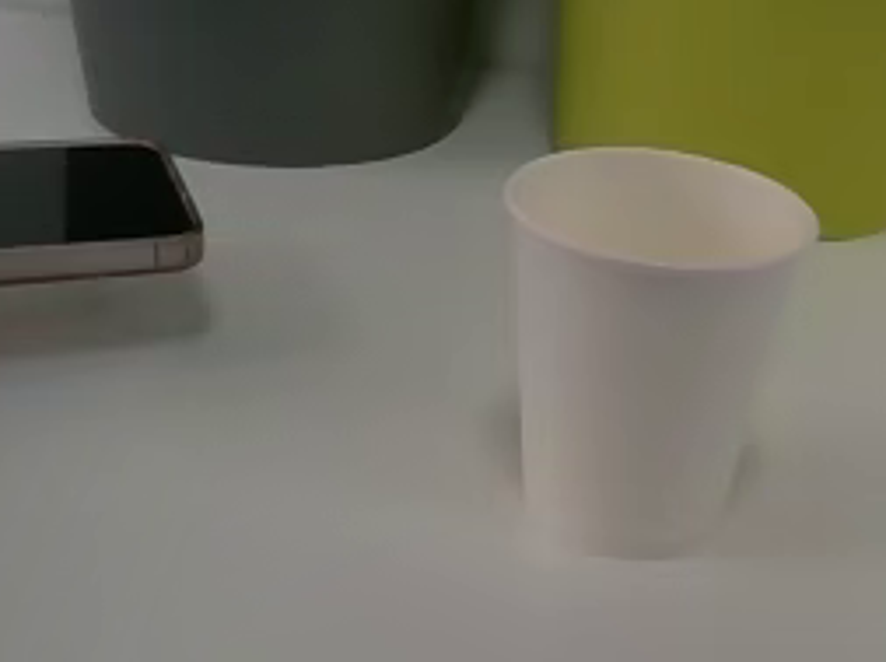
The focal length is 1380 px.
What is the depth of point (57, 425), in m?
0.362
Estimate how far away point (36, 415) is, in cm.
36.6
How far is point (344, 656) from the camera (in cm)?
29.6
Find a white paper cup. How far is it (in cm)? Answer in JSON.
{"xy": [646, 316], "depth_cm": 29.0}
